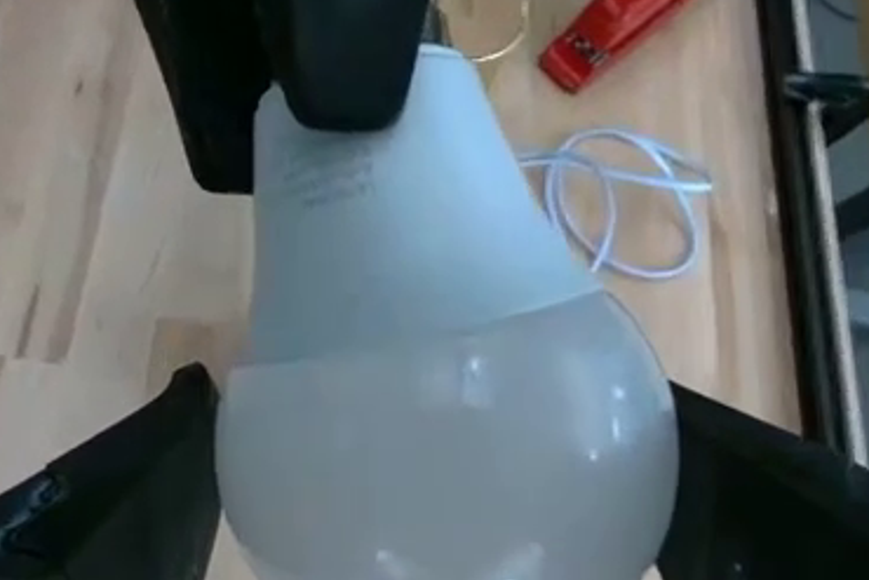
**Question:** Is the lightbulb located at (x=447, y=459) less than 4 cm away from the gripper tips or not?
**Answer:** Yes.

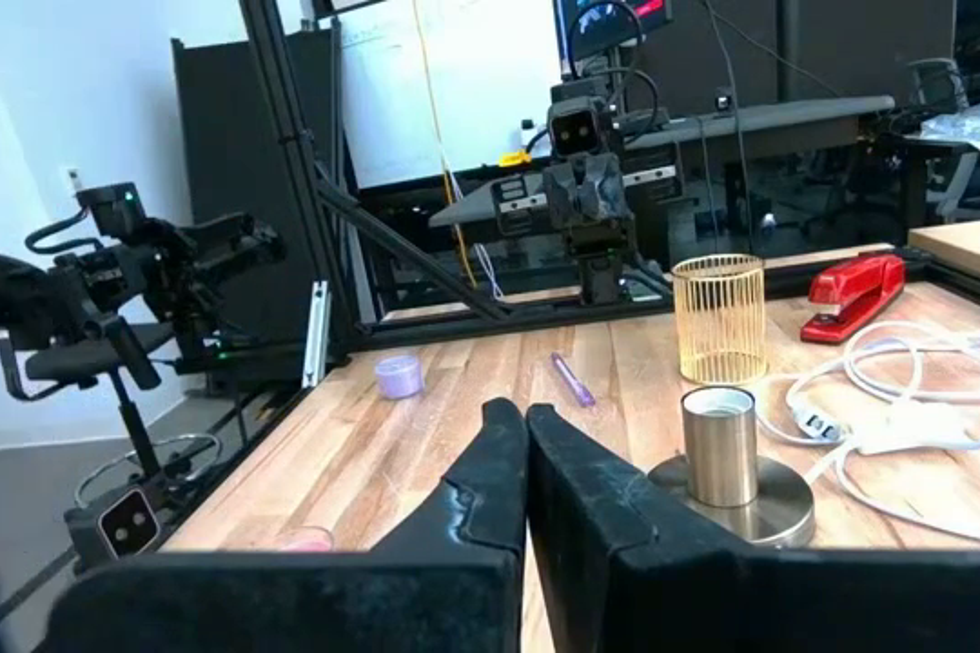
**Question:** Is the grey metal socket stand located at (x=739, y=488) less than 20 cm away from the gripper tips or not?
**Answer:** No.

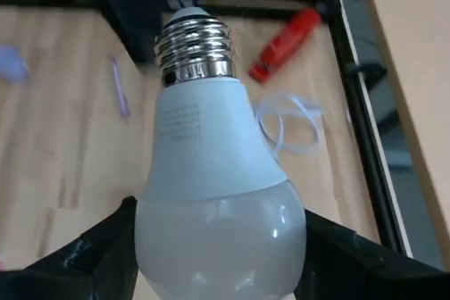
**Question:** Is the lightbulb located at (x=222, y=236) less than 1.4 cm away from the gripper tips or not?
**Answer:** No.

